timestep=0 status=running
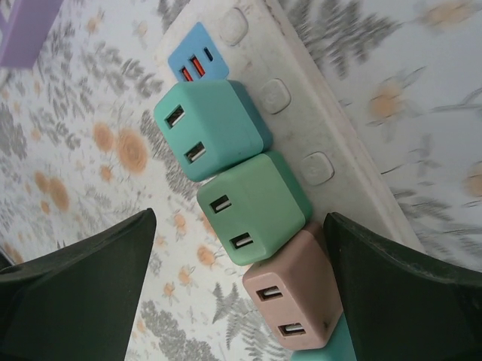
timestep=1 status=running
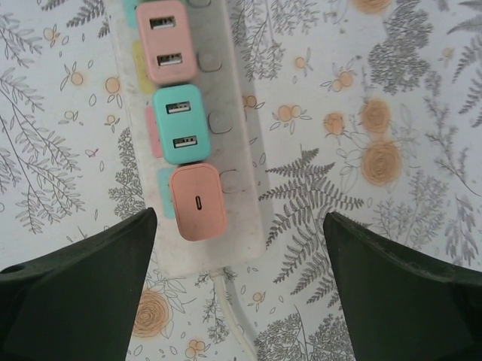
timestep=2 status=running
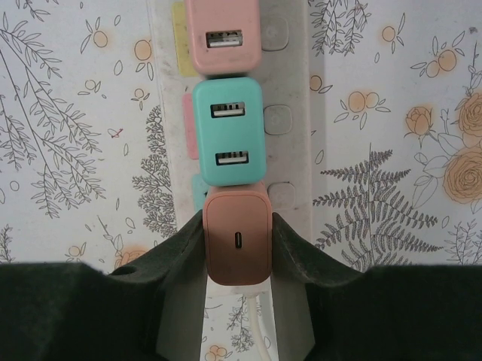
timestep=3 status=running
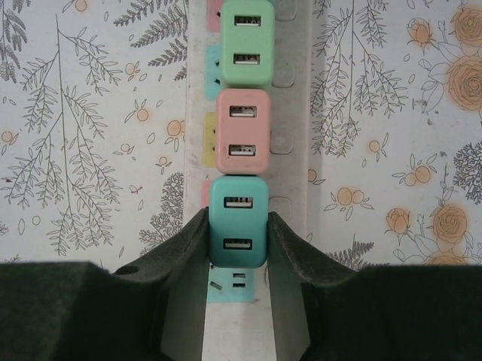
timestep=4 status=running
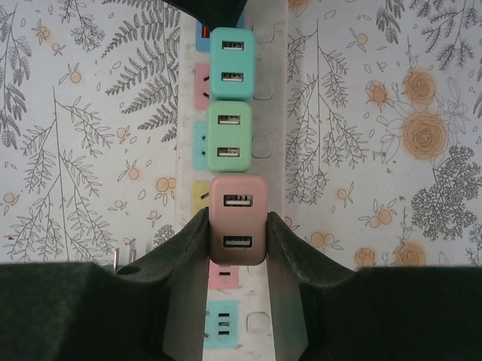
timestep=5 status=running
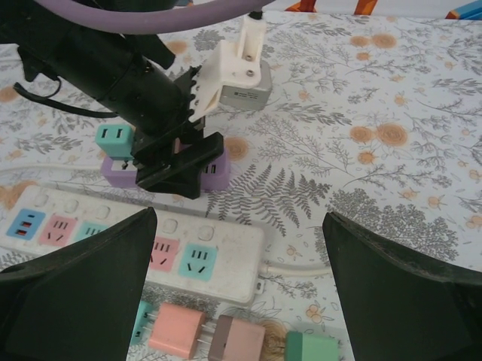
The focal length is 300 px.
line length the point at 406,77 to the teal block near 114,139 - 431 millimetres
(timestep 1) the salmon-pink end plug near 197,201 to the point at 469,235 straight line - 282 millimetres
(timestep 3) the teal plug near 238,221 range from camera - 134 millimetres
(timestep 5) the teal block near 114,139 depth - 333 millimetres
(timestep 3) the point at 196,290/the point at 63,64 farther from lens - the point at 63,64
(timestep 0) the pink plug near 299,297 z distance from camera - 124 millimetres
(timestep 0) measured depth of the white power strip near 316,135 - 143 millimetres
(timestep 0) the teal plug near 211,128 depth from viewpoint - 130 millimetres
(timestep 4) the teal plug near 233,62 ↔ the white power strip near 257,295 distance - 156 millimetres
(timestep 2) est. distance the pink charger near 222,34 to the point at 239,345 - 218 millimetres
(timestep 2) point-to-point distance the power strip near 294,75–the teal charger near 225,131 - 61 millimetres
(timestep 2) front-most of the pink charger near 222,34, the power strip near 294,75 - the pink charger
